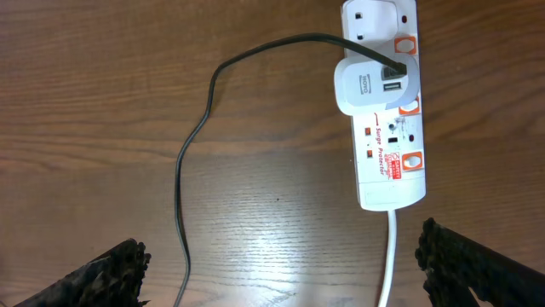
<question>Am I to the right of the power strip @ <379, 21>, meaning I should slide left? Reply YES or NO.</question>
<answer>NO</answer>
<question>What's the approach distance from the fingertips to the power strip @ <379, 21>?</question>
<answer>0.200 m in the pointing direction.</answer>
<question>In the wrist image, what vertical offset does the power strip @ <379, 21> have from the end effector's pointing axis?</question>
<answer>0.075 m up relative to the gripper axis.</answer>
